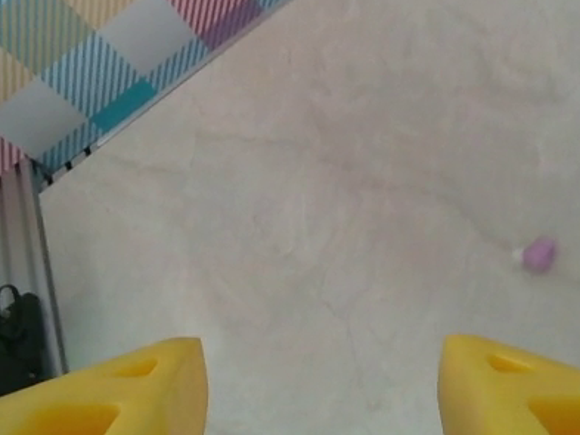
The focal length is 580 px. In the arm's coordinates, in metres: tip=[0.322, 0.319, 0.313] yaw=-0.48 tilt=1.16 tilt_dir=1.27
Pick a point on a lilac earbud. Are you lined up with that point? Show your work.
Lilac earbud: at (539, 255)
Spot straight below the gripper: below the picture
Error right in the picture ~ 0.041 m
Error up in the picture ~ 0.146 m
Picture right, in the arm's axes = (cos(yaw), sin(yaw)) = (cos(-0.48), sin(-0.48)) = (0.887, -0.462)
Picture up, in the arm's axes = (-sin(yaw), cos(yaw)) = (0.462, 0.887)
Move = error right * picture right + error up * picture up = 0.041 * (0.887, -0.462) + 0.146 * (0.462, 0.887) = (0.104, 0.111) m
Goal = tip + move = (0.322, 0.319) + (0.104, 0.111) = (0.426, 0.430) m
Distance to move = sqrt(0.104**2 + 0.111**2) = 0.152 m
Lined up (within 0.02 m)? 0.152 >= 0.02, so no
